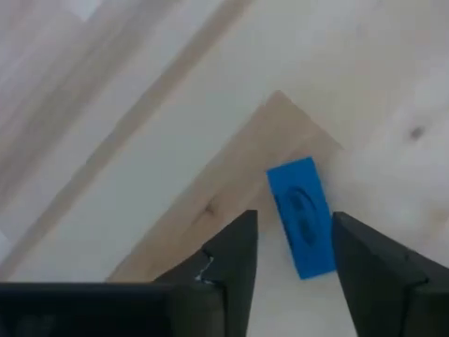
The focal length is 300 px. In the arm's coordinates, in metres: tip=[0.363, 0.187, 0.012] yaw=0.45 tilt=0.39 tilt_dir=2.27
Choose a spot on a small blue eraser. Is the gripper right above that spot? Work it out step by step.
Small blue eraser: pixel (302, 217)
Going straight down, the gripper lands at: (295, 216)
Error right in the picture ≈ 0.003 m
Error up in the picture ≈ 0.000 m
Picture right, in the arm's axes = (cos(yaw), sin(yaw)) = (cos(0.45), sin(0.45)) = (0.900, 0.435)
Picture up, in the arm's axes = (-sin(yaw), cos(yaw)) = (-0.435, 0.900)
Move = error right × picture right + error up × picture up = 0.003 × (0.900, 0.435) + 0.000 × (-0.435, 0.900) = (0.003, 0.001) m
Goal = tip + move = (0.363, 0.187) + (0.003, 0.001) = (0.366, 0.188) m
Length of the move = √(0.003² + 0.001²) = 0.003 m
Lined up (within 0.02 m)? 0.003 < 0.02, so yes
